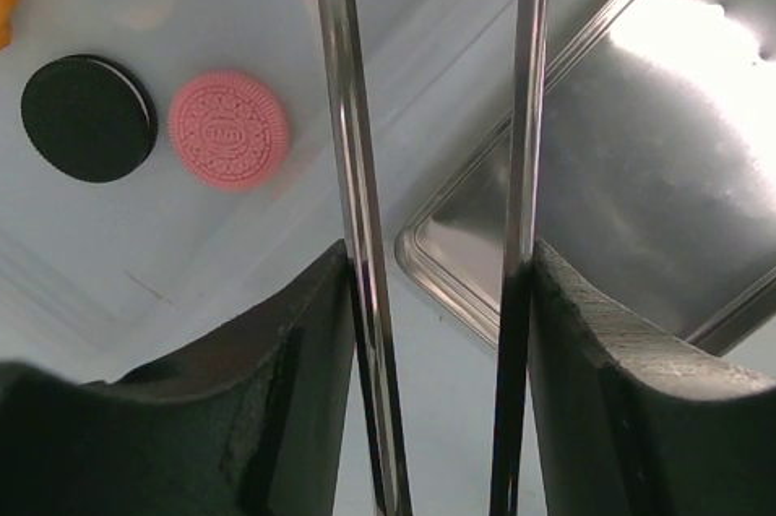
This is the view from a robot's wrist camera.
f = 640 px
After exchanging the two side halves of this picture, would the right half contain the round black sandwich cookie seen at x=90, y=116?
yes
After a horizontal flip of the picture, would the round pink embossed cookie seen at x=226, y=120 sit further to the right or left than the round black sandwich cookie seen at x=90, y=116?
left
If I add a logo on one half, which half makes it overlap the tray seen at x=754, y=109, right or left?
right
